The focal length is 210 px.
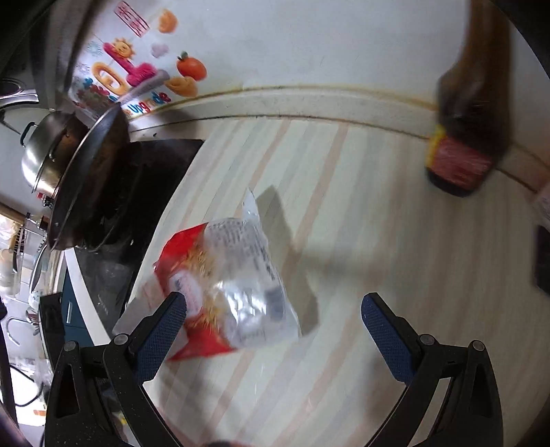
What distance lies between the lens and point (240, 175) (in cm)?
26.7

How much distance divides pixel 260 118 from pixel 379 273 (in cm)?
27.5

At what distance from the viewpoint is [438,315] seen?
5.28 inches

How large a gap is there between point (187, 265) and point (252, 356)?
121 mm

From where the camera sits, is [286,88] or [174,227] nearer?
[286,88]

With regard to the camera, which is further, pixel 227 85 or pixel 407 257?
pixel 227 85

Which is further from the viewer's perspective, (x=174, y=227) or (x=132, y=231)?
(x=132, y=231)

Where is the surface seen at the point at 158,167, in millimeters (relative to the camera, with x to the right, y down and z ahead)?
(-224, -126, 355)

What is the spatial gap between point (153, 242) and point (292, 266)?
225 mm

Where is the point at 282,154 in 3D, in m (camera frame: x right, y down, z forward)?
(0.011, -0.098, 0.254)

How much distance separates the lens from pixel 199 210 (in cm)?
27.4

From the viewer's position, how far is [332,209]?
0.677ft

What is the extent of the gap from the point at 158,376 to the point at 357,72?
0.46m

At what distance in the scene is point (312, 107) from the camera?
9.46 inches

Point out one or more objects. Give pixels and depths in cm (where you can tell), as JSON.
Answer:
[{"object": "black hob", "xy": [138, 193], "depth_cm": 30.1}, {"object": "wok", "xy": [89, 179]}, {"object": "striped bench", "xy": [361, 241], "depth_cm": 18.5}, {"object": "crumpled sugar bag", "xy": [227, 285], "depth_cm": 21.0}, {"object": "dark sauce bottle", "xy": [464, 155]}]

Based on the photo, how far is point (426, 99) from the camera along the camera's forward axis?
0.481ft

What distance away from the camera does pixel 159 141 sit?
40.0cm

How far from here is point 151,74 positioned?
0.27 meters
